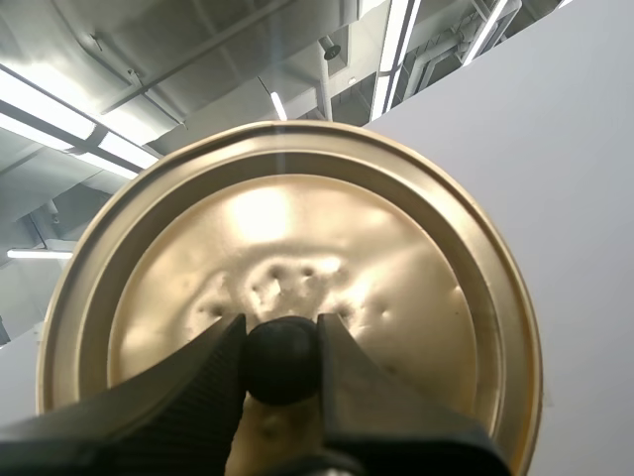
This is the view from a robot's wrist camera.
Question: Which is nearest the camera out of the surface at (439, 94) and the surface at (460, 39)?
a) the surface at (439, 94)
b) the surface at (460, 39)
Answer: a

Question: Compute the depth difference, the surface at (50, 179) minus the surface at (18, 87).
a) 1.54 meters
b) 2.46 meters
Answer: a

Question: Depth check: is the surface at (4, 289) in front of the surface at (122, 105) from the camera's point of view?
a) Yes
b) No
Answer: b

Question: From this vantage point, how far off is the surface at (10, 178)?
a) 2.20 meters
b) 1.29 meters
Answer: a

